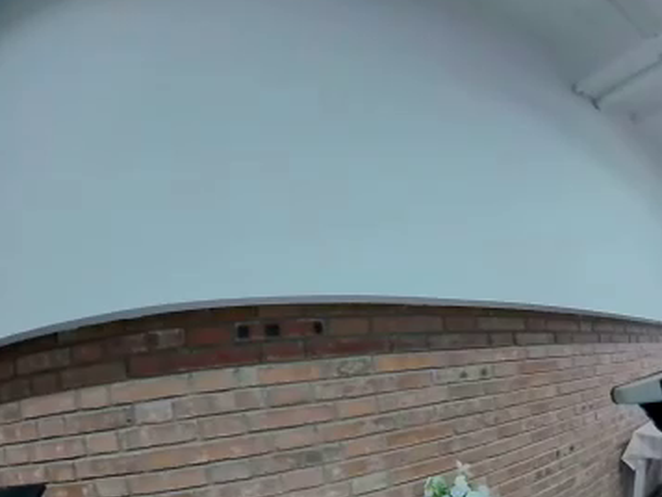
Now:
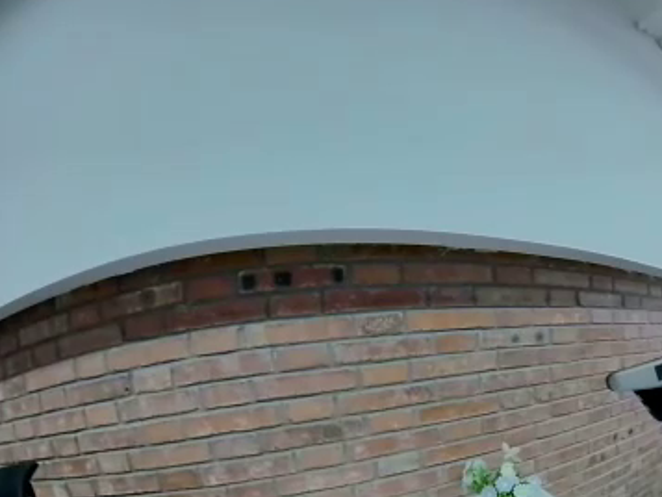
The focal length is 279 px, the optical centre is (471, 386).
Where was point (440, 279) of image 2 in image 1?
[400, 329]
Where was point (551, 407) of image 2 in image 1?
[498, 430]
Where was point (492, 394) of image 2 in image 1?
[446, 421]
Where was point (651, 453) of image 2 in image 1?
[594, 466]
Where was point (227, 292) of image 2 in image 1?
[224, 339]
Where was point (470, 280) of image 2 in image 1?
[424, 329]
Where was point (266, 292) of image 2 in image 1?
[258, 340]
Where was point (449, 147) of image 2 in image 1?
[407, 226]
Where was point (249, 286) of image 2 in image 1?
[244, 335]
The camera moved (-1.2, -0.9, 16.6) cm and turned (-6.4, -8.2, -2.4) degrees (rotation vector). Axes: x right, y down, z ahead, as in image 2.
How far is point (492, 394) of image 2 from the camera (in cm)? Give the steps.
Match in image 1: (446, 421)
Lens distortion: small
Without the rotation = (446, 421) rotated by (6.4, 8.2, 2.4) degrees = (485, 389)
Shift in x = 485 - 492 = -7 px, too small to triangulate
Estimated depth ≈ 78.1 cm
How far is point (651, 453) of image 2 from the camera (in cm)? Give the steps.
Match in image 1: (594, 466)
Lens distortion: too large to triangulate
Estimated depth ≈ 122.5 cm
